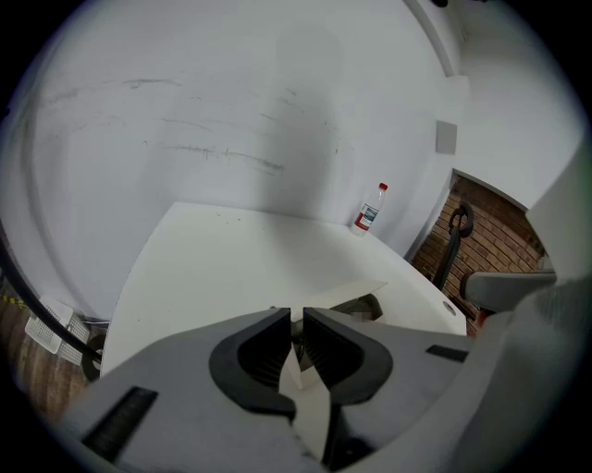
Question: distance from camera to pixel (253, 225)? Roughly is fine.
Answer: Around 0.34 metres

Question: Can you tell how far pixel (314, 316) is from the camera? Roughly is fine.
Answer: Around 0.09 metres

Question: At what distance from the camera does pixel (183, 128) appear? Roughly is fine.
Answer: Around 0.22 metres

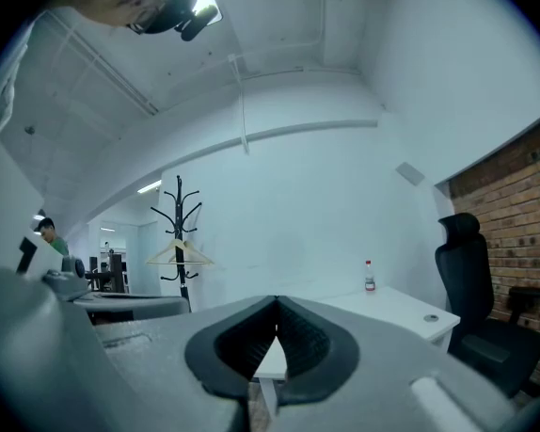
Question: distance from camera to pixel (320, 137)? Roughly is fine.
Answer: Around 1.15 metres

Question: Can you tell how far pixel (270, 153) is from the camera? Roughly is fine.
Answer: Around 1.21 metres

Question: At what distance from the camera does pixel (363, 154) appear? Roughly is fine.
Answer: Around 1.05 metres

